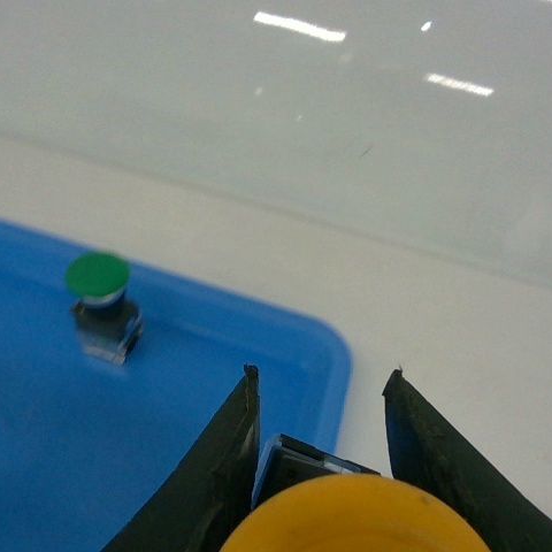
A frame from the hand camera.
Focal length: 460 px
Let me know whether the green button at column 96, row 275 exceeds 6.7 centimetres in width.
No
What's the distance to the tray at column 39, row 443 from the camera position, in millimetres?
281 millimetres
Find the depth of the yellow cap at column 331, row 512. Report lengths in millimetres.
62 millimetres
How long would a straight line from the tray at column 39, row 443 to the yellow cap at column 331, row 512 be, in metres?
0.274 metres
